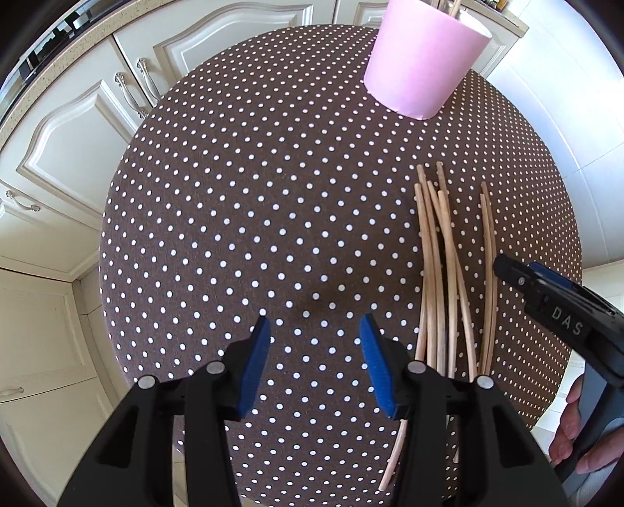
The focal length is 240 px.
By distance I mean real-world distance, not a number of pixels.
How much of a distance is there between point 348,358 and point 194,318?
96mm

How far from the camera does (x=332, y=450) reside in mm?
123

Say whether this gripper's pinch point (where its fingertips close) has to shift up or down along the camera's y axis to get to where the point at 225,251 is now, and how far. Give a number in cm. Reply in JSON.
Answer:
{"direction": "up", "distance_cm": 4.0}

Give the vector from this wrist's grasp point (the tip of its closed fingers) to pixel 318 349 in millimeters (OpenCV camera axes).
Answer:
(3, 17, 4)

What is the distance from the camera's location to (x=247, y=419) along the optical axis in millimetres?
122

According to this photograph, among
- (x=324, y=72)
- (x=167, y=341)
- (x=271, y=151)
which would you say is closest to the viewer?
(x=167, y=341)

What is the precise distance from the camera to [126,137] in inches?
13.97

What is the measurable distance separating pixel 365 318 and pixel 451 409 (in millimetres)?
60

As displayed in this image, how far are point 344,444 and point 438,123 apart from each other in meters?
0.274

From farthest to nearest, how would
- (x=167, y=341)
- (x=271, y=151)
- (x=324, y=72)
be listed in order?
(x=324, y=72)
(x=271, y=151)
(x=167, y=341)

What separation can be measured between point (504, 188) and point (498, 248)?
0.222 ft

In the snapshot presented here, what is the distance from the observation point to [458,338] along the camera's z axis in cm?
14.3

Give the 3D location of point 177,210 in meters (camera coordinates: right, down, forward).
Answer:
(-0.092, -0.034, 0.140)

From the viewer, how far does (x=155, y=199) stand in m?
0.140

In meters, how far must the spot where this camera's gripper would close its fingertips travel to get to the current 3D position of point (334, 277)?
0.030

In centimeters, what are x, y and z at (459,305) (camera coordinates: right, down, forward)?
(10.1, 3.1, 14.3)

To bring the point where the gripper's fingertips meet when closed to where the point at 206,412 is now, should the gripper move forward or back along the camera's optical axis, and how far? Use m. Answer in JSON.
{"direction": "back", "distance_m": 0.076}

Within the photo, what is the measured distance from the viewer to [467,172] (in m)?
0.168

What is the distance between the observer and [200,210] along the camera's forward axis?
0.141 meters

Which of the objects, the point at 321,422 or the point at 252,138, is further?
the point at 252,138

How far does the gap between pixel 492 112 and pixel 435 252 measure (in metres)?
0.238

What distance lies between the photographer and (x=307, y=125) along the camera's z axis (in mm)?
159

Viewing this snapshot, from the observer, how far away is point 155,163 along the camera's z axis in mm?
144

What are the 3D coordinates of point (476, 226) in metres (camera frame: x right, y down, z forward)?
(0.131, -0.028, 0.160)

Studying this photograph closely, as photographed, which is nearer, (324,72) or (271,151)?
(271,151)

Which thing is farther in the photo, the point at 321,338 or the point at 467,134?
the point at 467,134

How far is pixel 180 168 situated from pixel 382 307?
16.9cm
